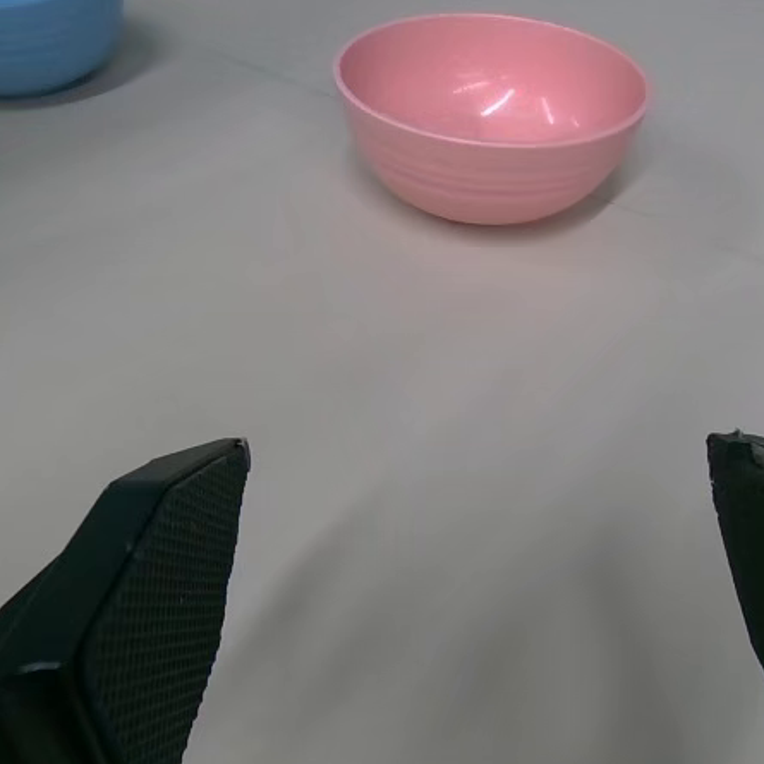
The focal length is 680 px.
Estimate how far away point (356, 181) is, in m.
0.337
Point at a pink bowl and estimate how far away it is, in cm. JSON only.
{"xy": [490, 112], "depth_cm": 33.4}
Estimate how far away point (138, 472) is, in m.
0.082
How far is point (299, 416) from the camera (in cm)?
23.0
